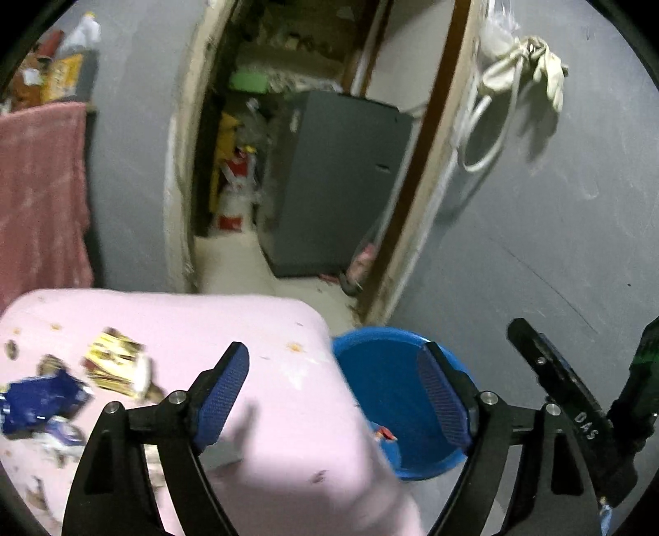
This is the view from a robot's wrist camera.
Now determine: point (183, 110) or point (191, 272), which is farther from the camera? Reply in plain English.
Point (191, 272) is the farther one.
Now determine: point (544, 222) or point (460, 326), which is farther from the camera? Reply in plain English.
Point (460, 326) is the farther one.
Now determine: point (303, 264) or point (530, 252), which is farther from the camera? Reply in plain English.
Point (303, 264) is the farther one.
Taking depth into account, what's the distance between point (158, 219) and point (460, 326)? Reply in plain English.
It comes to 36.9 inches.
